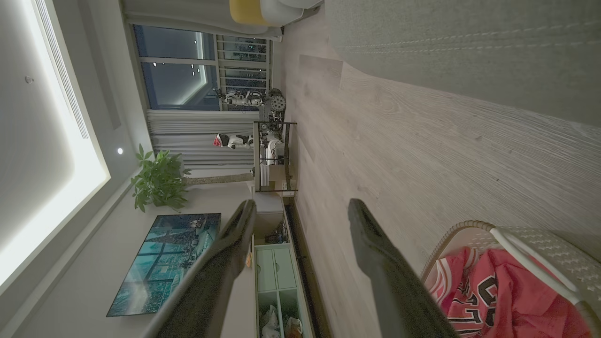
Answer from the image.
* **estimated 3D distance, the low cabinet at <277, 281> to the spot at pixel <102, 197> (m):** 2.69
* **the plant at <157, 183> vs the spot at pixel <420, 205> depth delta (m):** 2.27
* **the spot at pixel <493, 294> distance from viewpoint (m):** 0.35
